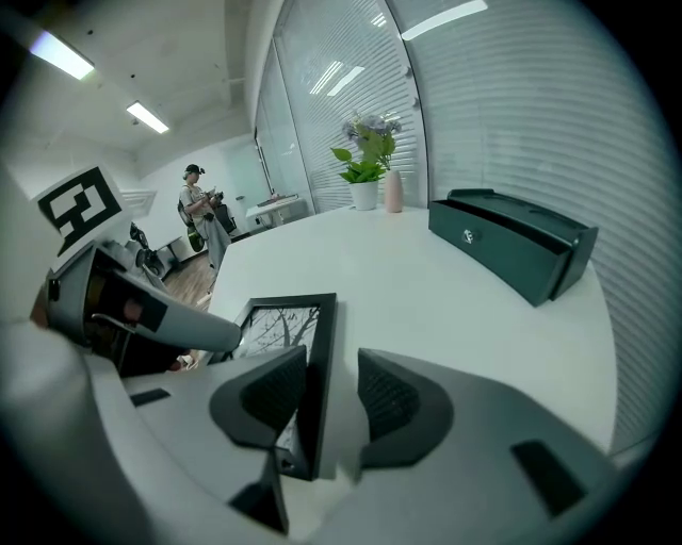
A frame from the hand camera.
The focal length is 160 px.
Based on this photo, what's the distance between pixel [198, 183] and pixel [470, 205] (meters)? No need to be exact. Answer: 4.8m
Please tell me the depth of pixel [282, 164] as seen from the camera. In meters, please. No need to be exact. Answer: 1.7m
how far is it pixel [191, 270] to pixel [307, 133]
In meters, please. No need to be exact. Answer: 3.5m
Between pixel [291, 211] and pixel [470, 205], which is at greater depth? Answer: pixel [291, 211]
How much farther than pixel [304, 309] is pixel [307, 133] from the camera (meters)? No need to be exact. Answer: 0.8m
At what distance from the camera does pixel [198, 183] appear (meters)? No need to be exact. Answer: 2.9m
